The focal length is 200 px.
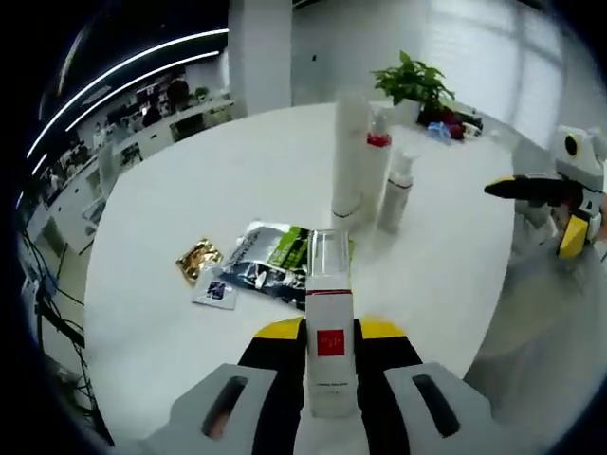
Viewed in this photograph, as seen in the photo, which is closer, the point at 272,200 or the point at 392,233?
the point at 392,233

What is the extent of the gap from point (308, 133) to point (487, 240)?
58.4 centimetres

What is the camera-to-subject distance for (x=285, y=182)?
379 millimetres

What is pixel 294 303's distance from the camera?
20.7cm

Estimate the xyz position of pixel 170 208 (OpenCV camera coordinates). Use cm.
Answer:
(-32.5, -5.4, 33.1)

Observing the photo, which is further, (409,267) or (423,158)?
(423,158)

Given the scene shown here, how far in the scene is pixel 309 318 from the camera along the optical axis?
10.6cm

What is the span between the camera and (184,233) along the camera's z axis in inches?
11.04

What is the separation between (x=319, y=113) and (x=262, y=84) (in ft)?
6.331

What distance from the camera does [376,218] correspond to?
0.309 metres

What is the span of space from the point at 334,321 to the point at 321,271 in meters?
0.031

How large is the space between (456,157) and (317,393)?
2.407ft

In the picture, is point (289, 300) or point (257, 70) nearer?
point (289, 300)

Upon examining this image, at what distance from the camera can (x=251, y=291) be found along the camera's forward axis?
216 mm

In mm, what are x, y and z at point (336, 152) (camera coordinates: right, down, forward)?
(13, -87, 201)

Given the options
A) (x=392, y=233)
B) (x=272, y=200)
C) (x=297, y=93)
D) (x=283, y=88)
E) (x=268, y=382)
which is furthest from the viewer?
(x=297, y=93)

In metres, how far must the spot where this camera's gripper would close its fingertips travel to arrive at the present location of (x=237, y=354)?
0.120

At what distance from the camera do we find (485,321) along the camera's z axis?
178mm

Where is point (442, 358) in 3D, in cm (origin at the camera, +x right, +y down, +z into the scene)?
(12.8, 13.5, 15.7)

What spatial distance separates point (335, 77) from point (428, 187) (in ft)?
9.172

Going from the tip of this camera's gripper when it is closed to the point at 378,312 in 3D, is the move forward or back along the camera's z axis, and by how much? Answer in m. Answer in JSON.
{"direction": "forward", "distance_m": 0.079}

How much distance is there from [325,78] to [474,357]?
10.669 feet

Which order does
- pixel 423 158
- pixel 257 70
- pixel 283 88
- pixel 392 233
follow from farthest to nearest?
pixel 283 88, pixel 257 70, pixel 423 158, pixel 392 233

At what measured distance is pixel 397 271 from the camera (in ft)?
0.790

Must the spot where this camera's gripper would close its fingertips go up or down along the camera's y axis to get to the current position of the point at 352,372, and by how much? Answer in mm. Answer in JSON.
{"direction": "down", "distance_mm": 26}

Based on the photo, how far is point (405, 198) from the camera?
9.55 inches

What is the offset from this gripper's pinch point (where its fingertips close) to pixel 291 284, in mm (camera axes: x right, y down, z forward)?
(-34, 8, 98)
